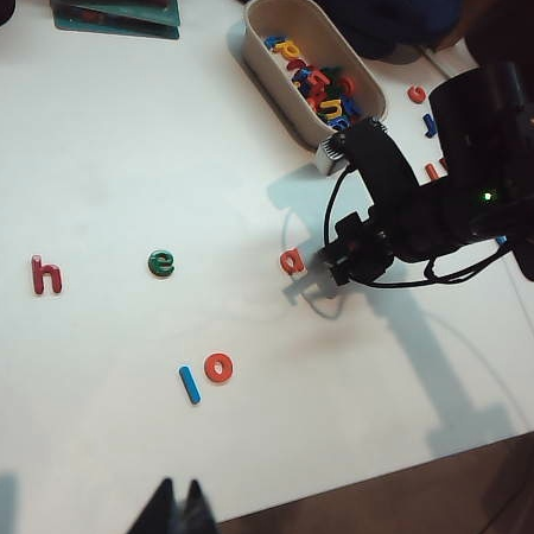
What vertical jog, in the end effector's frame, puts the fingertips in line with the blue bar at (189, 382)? Down 20.6cm.
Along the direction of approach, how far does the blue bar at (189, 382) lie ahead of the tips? Roughly 28.2cm.
